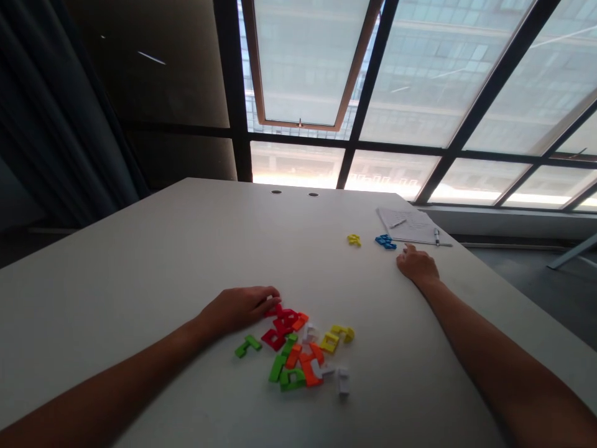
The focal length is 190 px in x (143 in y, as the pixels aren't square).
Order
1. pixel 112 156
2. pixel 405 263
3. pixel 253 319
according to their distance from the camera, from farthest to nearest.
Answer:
pixel 112 156 > pixel 405 263 > pixel 253 319

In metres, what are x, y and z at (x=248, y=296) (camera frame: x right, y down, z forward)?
(-0.093, 0.180, 0.367)

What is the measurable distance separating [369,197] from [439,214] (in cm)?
100.3

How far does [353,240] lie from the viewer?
63.1 centimetres

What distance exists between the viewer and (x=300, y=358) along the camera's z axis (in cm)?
31.4

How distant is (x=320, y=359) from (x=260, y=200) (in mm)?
739

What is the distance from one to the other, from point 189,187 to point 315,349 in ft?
3.04

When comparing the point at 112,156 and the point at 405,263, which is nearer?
the point at 405,263

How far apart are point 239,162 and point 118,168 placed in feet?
2.73

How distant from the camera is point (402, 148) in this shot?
1471mm

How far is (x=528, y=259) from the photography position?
1.77m

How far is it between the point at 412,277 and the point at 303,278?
0.28 metres

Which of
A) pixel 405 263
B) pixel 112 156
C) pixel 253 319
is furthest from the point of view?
pixel 112 156

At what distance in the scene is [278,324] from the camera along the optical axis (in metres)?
0.36

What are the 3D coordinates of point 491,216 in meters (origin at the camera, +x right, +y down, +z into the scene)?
(1.857, -0.101, 1.767)

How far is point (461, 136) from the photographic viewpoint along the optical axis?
1.43 meters

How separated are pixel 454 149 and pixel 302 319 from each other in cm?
195.9

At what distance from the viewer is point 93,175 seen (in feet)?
4.65

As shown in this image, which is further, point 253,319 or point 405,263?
point 405,263

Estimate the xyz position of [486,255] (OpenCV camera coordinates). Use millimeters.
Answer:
(1920, 420, 1884)

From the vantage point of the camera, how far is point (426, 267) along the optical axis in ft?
1.61

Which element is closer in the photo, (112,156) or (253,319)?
(253,319)

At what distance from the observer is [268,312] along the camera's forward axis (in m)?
0.38
